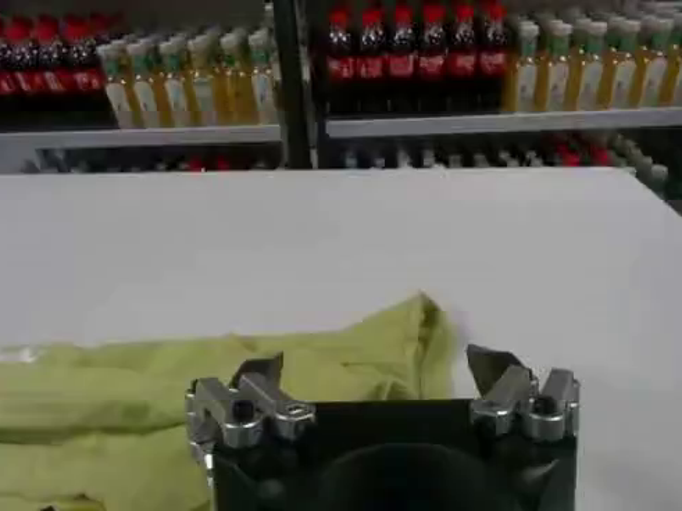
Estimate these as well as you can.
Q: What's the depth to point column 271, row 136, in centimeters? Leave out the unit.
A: 115.5
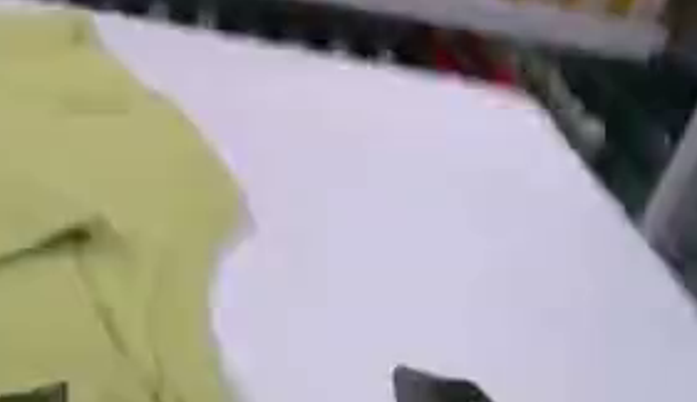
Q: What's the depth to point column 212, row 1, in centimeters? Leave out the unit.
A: 126.8
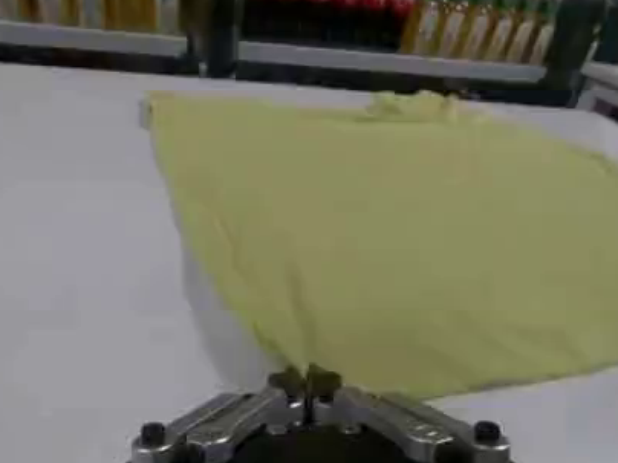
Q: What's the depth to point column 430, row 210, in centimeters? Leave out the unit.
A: 43.0
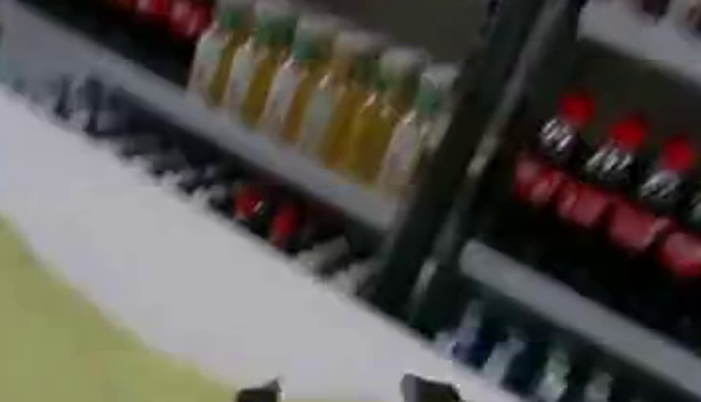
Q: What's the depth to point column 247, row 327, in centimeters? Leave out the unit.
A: 38.6
